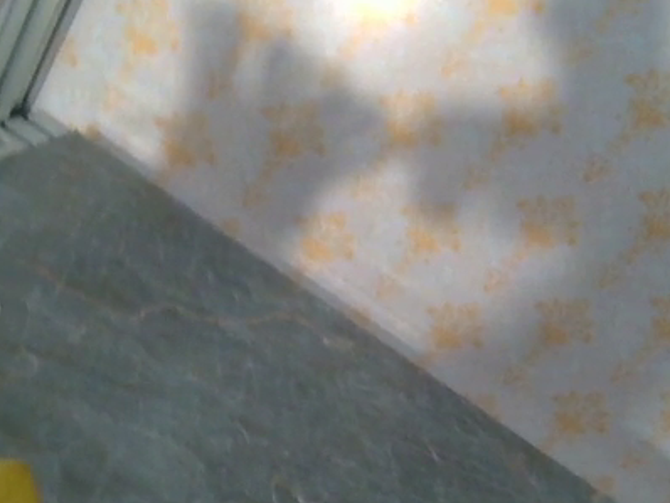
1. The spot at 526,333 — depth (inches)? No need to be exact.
23 inches
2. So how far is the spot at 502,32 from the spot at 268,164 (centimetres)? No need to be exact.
21 centimetres
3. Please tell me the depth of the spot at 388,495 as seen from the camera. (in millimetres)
416 millimetres
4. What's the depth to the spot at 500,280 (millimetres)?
567 millimetres
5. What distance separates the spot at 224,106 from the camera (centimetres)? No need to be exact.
55 centimetres
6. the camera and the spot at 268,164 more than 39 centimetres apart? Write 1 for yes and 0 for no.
1
